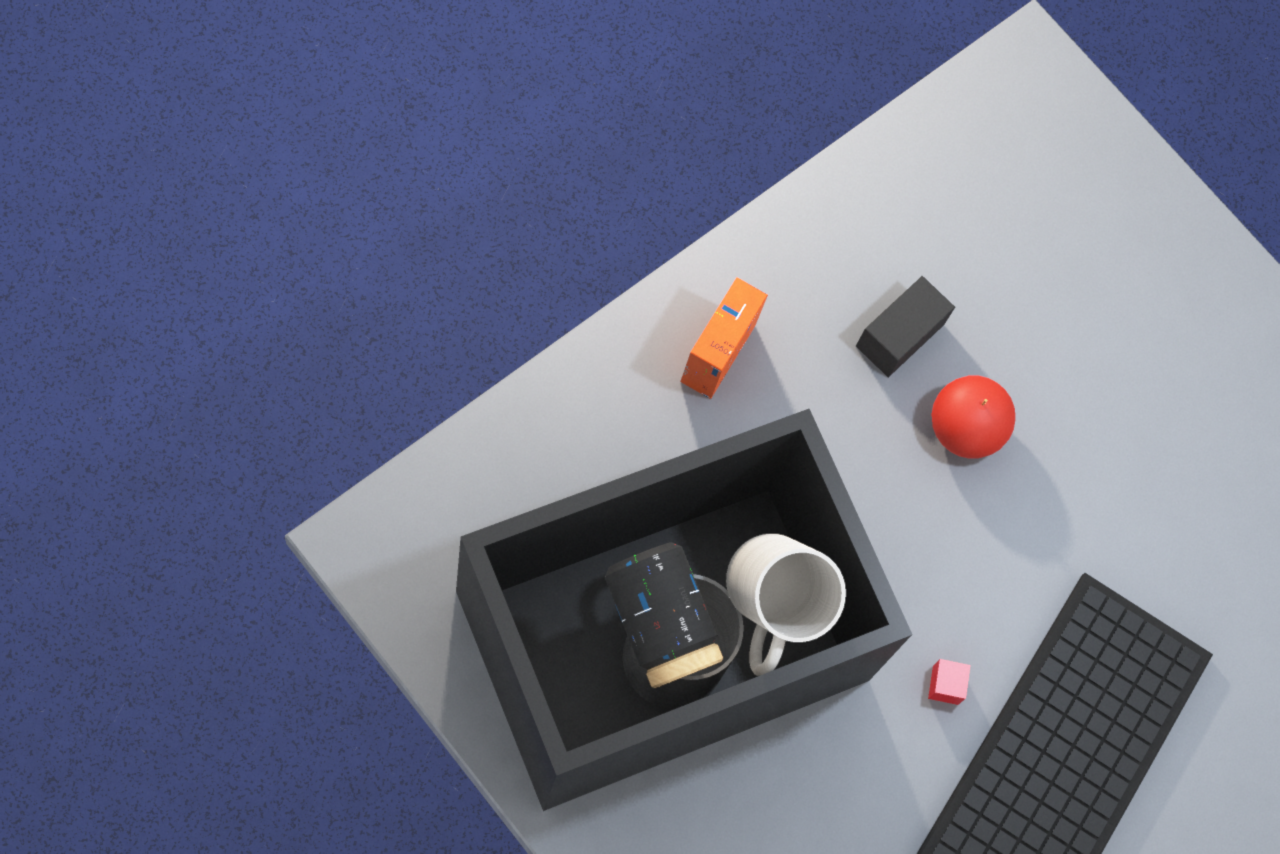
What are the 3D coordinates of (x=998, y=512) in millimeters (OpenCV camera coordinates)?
(316, 75, 1932)

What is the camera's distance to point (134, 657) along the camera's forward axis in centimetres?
245.5

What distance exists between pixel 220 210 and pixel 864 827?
122.1cm

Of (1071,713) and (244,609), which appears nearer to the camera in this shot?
(1071,713)

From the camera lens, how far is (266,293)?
2611mm

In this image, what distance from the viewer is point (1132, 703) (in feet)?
6.134

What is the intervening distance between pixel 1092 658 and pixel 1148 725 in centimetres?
7.3

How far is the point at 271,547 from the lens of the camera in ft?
8.241

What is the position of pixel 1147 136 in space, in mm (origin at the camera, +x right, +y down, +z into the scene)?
(479, -274, 2069)

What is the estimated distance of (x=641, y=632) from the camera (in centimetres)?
168.6

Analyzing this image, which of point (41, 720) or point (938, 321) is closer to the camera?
point (938, 321)

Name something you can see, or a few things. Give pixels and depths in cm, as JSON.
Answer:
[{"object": "keyboard", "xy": [1073, 733], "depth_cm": 185.6}, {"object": "box", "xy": [723, 338], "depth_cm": 187.9}]

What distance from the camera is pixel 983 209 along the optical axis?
2027 millimetres

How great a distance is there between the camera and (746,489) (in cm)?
187.6

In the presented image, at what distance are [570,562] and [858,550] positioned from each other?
0.886ft

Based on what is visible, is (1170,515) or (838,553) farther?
(1170,515)

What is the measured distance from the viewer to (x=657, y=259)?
2.677 metres

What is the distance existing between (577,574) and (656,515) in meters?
0.094
